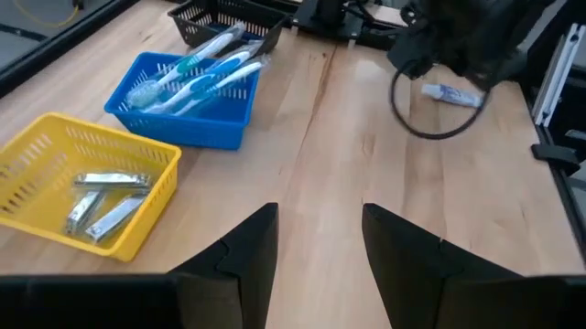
The gripper is, relative to the toothbrush at (251, 68) in this image, on the right.
From the camera's view, relative to the yellow tray at (66, 146), the toothbrush at (251, 68) is on the right.
In this shot, the vertical image direction of the toothbrush at (251, 68) with respect to the yellow tray at (66, 146) is up.
from the camera's view, the blue tray at (211, 131) is, relative to the yellow tray at (66, 146), on the right.
Sliding the blue tray at (211, 131) over to the toothbrush at (251, 68) would move it in the image in this vertical direction: up.
